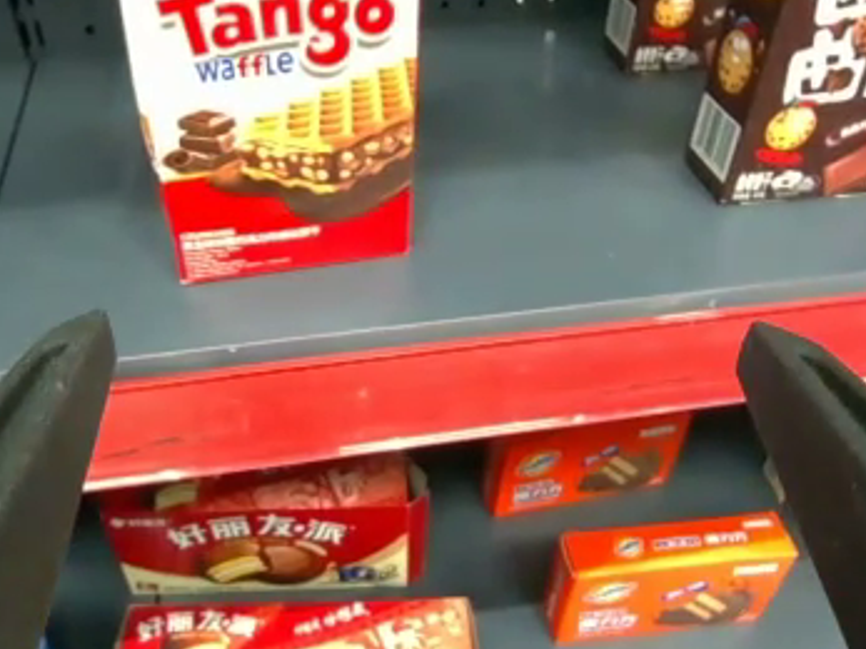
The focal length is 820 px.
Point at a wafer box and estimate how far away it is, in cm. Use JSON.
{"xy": [288, 91], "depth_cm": 28.0}
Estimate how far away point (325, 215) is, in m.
0.319
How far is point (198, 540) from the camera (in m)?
0.611
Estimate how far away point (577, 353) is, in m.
0.322
